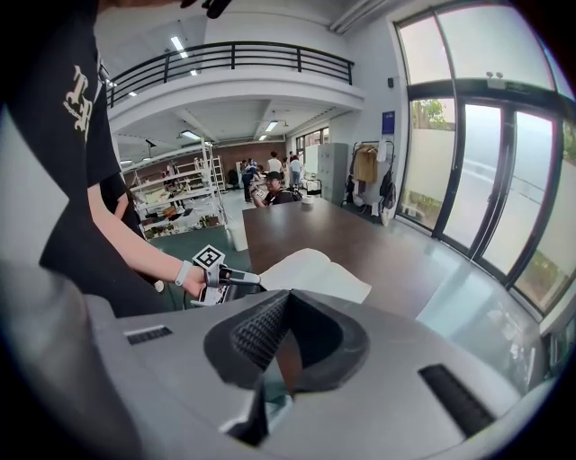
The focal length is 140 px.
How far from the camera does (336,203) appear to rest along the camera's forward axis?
380.3 cm

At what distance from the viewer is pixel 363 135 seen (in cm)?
260.3

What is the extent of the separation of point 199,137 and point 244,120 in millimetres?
1601

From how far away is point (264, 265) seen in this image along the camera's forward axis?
1.815ft

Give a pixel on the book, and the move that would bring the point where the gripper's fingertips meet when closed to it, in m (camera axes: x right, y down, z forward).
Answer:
[311,271], offset (0.083, 0.108, 0.353)

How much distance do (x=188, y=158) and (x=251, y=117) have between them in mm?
3319

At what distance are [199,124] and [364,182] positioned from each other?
476.8 cm

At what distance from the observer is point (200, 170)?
2164mm

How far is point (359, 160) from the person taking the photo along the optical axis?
247.5cm

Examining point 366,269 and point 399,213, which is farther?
point 399,213

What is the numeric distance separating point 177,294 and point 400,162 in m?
4.064

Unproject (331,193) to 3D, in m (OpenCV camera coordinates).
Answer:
(1.148, -0.904, 3.636)

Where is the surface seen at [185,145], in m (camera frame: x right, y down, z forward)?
(-4.688, -3.645, 4.675)

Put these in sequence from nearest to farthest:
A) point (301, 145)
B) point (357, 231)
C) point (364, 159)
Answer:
1. point (357, 231)
2. point (364, 159)
3. point (301, 145)

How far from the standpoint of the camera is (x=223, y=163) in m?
5.246

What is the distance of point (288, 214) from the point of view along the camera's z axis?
3.393 feet

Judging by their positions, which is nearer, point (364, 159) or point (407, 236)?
point (407, 236)

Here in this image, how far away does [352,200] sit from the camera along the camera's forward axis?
10.445 feet
